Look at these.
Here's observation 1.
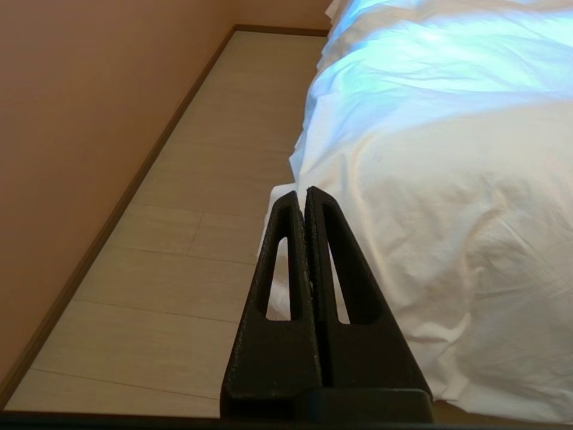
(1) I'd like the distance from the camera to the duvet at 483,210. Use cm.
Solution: 53.8
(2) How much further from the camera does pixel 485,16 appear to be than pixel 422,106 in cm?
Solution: 25.5
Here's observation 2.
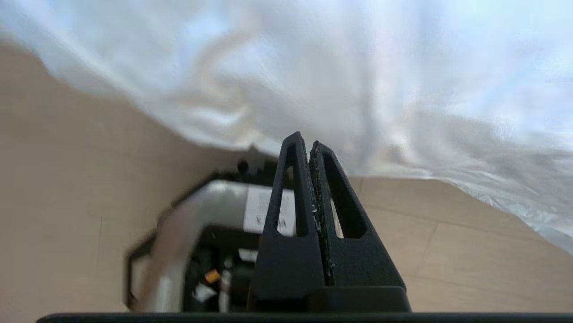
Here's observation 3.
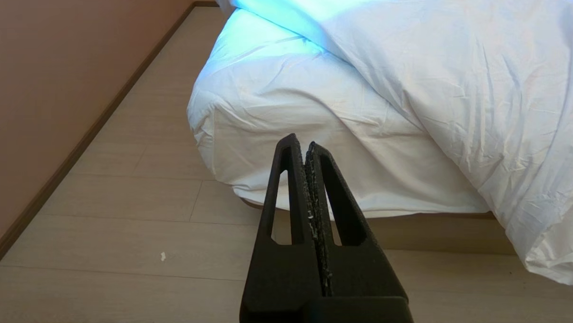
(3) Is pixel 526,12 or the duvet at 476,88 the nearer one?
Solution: duvet at 476,88
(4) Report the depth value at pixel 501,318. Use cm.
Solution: 80.6
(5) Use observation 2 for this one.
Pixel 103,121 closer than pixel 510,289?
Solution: Yes
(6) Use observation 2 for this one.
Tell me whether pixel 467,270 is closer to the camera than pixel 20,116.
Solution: No
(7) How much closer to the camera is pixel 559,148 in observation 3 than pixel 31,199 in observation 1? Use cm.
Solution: 33.0
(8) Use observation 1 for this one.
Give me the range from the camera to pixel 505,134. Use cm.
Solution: 59.3
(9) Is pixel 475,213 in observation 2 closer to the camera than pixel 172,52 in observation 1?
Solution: Yes
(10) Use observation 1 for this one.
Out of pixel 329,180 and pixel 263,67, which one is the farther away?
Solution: pixel 263,67
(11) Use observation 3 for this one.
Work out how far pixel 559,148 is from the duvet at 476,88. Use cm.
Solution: 15.7
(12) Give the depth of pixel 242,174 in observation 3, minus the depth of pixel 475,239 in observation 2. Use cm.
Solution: -17.3
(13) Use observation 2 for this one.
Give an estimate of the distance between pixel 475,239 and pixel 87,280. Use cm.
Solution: 123.9
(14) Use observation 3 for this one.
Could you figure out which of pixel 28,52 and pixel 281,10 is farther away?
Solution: pixel 28,52
